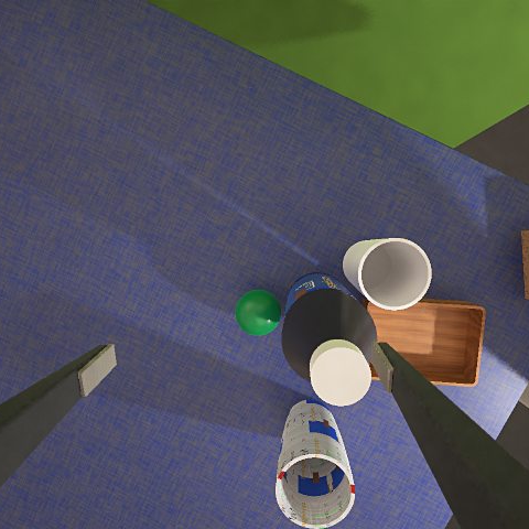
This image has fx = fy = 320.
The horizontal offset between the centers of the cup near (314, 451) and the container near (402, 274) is 19 centimeters.
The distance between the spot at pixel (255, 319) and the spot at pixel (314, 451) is 12 centimeters.
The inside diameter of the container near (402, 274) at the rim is 5 centimeters.
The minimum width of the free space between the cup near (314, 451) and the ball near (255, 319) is 9 centimeters.
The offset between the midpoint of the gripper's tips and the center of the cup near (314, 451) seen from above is 17 centimeters.
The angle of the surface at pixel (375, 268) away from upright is 90 deg.
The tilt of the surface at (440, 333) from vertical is 90 deg.
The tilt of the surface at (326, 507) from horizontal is 89 deg.
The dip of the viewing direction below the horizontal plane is 83 deg.
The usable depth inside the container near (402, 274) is 9 centimeters.
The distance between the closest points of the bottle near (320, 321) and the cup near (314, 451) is 7 centimeters.
